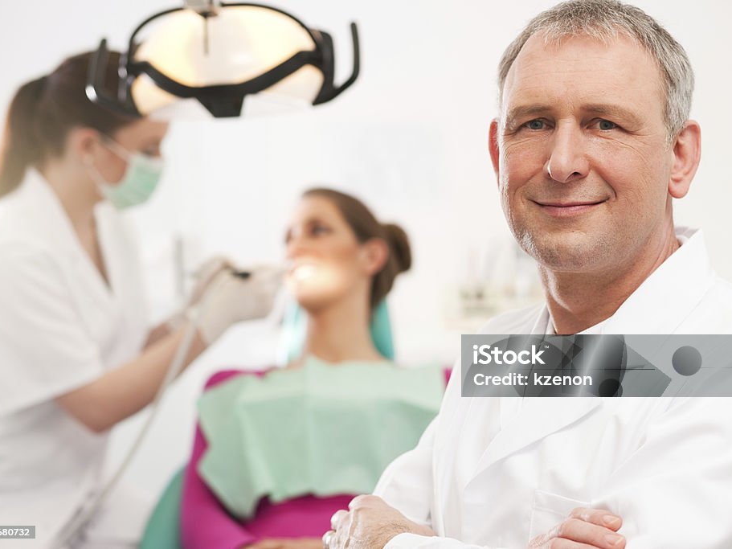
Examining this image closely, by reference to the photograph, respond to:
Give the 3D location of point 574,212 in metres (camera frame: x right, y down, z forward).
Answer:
(0.23, -0.07, 0.88)

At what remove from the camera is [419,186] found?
2940 millimetres

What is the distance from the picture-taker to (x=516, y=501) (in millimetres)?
914

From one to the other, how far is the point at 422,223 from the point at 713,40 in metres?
1.36

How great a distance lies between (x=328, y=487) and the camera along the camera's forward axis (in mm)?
1884

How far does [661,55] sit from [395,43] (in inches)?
79.7

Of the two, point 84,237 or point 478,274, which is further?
point 478,274

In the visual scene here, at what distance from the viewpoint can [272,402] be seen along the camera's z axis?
6.56 feet

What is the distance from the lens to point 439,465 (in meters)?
1.03

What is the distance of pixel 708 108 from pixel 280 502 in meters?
1.40

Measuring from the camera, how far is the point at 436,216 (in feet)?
9.58

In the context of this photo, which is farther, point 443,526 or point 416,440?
point 416,440

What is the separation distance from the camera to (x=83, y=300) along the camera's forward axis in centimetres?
189

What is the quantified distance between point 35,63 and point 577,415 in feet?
8.65

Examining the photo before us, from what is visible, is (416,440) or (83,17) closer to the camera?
(416,440)

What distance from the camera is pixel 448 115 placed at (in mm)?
2837

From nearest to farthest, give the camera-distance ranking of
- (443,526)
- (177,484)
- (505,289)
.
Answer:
(443,526), (177,484), (505,289)

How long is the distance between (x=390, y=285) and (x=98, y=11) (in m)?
1.59

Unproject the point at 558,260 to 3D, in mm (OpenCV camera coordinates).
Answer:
(219, -16, 901)

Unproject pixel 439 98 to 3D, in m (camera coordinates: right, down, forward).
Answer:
(0.26, -0.63, 2.83)

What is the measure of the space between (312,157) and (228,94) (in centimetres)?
179

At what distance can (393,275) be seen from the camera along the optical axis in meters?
2.24

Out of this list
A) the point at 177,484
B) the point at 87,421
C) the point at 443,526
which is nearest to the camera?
the point at 443,526
